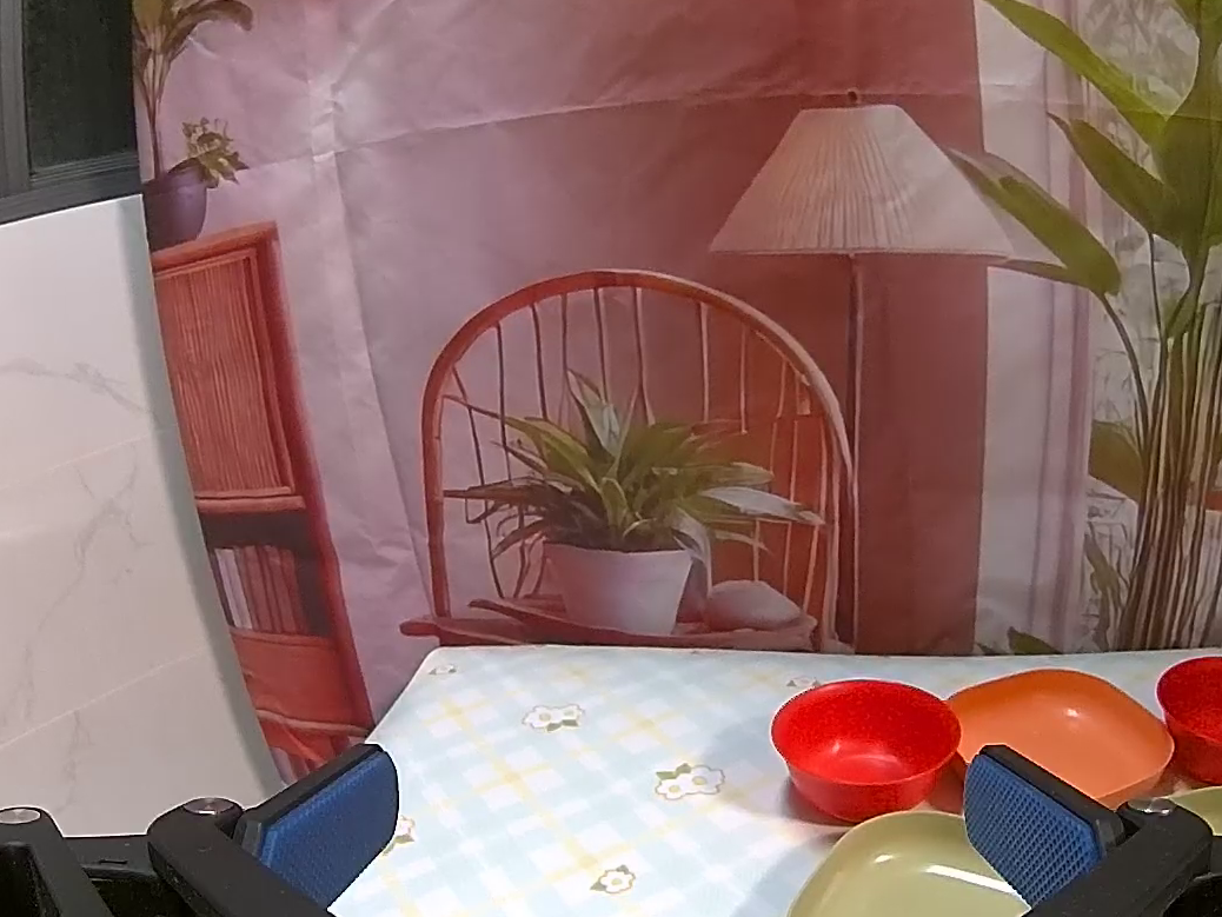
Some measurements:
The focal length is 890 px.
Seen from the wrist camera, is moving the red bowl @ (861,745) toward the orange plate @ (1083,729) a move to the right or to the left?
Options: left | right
right
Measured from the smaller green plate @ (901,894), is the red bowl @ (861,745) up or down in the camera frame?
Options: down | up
up
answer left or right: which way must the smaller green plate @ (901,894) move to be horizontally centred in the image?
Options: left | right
left
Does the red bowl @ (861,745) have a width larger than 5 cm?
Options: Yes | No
Yes
